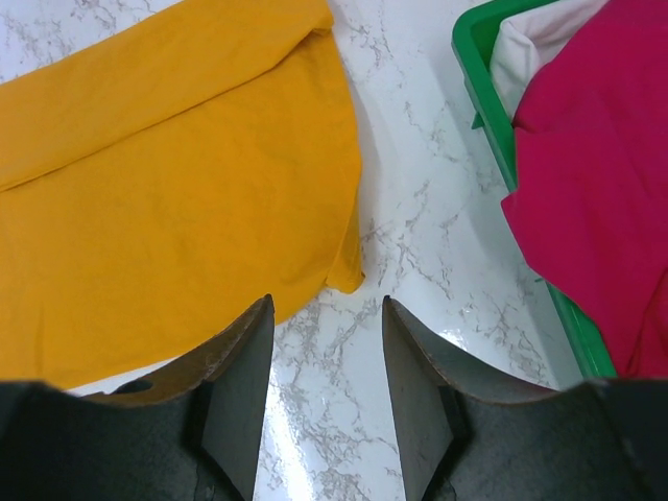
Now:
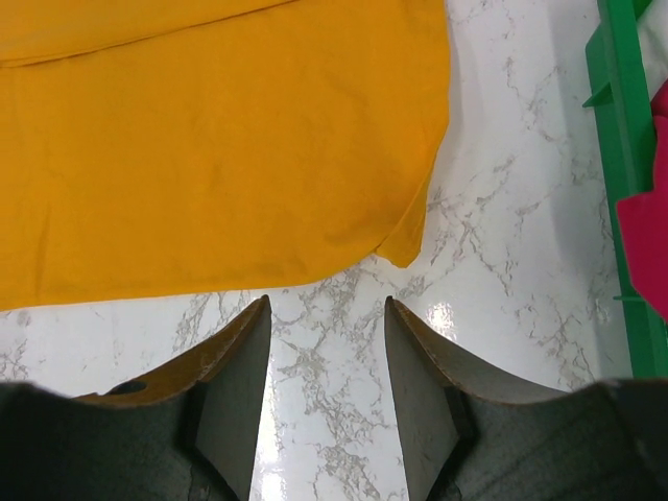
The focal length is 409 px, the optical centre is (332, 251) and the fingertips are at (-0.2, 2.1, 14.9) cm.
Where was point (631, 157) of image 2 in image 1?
[506, 163]
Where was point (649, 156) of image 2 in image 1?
[514, 160]
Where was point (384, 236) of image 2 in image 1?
[328, 269]
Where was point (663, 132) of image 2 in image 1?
[520, 140]
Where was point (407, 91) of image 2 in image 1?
[327, 146]
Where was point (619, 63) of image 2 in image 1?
[477, 92]
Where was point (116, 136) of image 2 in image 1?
[92, 232]
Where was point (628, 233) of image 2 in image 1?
[513, 225]
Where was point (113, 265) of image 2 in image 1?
[105, 345]
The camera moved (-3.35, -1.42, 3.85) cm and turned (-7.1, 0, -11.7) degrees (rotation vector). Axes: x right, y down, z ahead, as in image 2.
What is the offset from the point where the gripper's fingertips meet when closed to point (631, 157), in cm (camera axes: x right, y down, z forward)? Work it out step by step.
Match in image 1: (506, 163)
Lens distortion: small
Corrected for the turn = (506, 163) rotated by (7.1, 0, 11.7) degrees = (531, 148)
Parallax in x = 531 - 631 = -100 px
Pixels from centre = 531 - 332 = 199 px
Depth = (focal length * move right - pixels from centre * move ahead) / parallax = (409 * (-3.35) - 199 * 3.85) / (-100) = (-1370.15 - 766.15) / (-100) = -2136.3 / (-100) = 21.4 cm
Right of the camera ~ 15.9 cm
Down from the camera ~ -5.0 cm
From the fingertips = (right, down, depth) - fingertips = (15.9, -5.0, 21.4) - (-0.2, 2.1, 14.9) = (16.1, -7.1, 6.5) cm
Between the fingers? no
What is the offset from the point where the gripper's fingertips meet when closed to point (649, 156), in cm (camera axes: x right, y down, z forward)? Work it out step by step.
Match in image 1: (514, 160)
Lens distortion: small
Corrected for the turn = (514, 160) rotated by (7.1, 0, 11.7) degrees = (540, 146)
Parallax in x = 540 - 649 = -109 px
Pixels from centre = 540 - 332 = 208 px
Depth = (focal length * move right - pixels from centre * move ahead) / parallax = (409 * (-3.35) - 208 * 3.85) / (-109) = (-1370.15 - 800.8) / (-109) = -2170.95 / (-109) = 19.9 cm
Right of the camera ~ 15.7 cm
Down from the camera ~ -4.7 cm
From the fingertips = (right, down, depth) - fingertips = (15.7, -4.7, 19.9) - (-0.2, 2.1, 14.9) = (15.9, -6.8, 5.0) cm
Between the fingers? no
